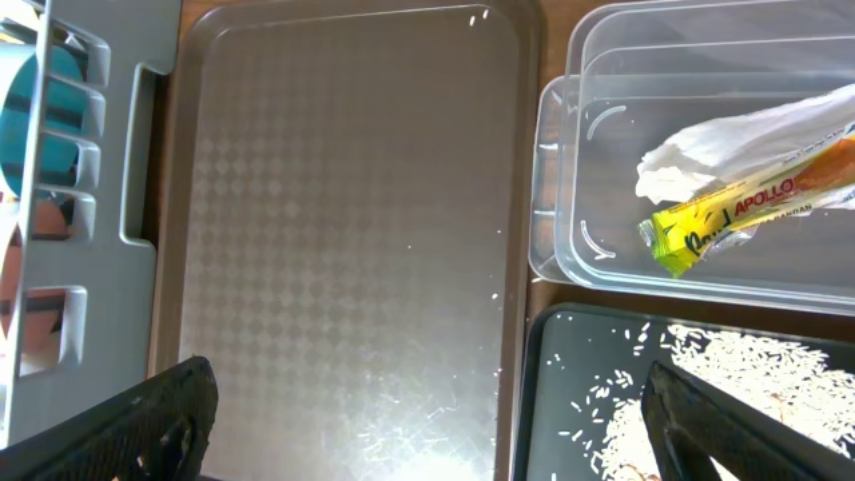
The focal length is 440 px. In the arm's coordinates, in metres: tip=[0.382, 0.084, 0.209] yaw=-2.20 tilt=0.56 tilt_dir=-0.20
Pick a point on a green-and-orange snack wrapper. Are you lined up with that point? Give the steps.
Green-and-orange snack wrapper: at (750, 207)
Spot straight below the gripper: (503, 312)
Gap right in the image ≈ 0.136 m
Gap up in the image ≈ 0.063 m
Image right, in the arm's axes = (cos(yaw), sin(yaw)) = (cos(-2.20), sin(-2.20)) = (-0.589, -0.808)
Image up, in the arm's axes = (-sin(yaw), cos(yaw)) = (0.808, -0.589)
Move = gap right * image right + gap up * image up = 0.136 * (-0.589, -0.808) + 0.063 * (0.808, -0.589) = (-0.029, -0.147) m
Goal = tip + move = (0.382, 0.084) + (-0.029, -0.147) = (0.353, -0.063) m
Length of the move = sqrt((-0.029)^2 + (-0.147)^2) = 0.150 m
Lined up (within 0.02 m)? 0.150 >= 0.02, so no
